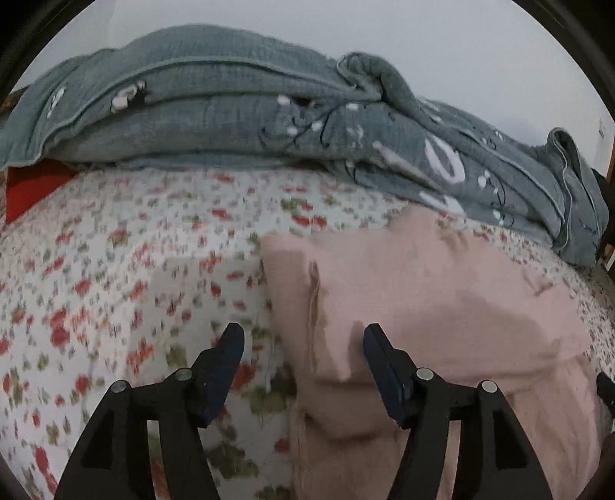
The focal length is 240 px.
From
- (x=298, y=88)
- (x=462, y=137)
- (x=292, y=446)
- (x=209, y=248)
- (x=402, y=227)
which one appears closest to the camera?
(x=292, y=446)

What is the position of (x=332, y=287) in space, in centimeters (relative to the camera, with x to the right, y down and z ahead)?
(1.6, 1.1, 13.0)

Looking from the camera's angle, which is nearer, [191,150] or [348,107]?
[348,107]

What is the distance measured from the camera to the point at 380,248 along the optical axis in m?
0.203

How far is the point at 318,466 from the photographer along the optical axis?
0.080 metres

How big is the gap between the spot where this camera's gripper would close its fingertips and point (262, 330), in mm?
29

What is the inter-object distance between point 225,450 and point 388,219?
0.977 ft

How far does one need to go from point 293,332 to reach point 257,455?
0.220ft

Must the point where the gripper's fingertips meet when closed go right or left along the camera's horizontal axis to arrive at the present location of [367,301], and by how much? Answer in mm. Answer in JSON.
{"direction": "right", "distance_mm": 38}

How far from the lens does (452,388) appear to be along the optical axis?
67 millimetres

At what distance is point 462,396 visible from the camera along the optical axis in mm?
61

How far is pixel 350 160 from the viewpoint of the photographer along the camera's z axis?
1.125ft

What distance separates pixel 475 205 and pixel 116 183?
64.0 centimetres

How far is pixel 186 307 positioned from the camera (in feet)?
0.463

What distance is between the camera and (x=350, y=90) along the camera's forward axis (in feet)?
0.988

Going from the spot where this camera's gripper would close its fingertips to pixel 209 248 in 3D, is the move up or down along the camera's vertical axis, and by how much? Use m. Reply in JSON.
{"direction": "up", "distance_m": 0.051}

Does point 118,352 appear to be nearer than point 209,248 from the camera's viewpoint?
Yes

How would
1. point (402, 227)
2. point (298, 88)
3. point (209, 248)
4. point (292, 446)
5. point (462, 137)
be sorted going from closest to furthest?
point (292, 446), point (209, 248), point (402, 227), point (298, 88), point (462, 137)

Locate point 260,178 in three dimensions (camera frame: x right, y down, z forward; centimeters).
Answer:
(-6.4, -13.2, 33.1)

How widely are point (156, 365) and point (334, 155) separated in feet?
1.127

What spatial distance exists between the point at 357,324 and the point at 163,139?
0.377m

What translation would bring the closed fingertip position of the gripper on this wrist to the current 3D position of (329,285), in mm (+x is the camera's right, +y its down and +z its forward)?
(14, -25, 0)

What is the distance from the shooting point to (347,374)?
0.099m

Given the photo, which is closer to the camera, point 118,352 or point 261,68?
point 118,352

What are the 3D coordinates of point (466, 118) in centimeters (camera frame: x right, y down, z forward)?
(44.0, -40.3, 43.1)

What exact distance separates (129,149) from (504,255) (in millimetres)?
622

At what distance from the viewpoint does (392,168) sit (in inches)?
12.94
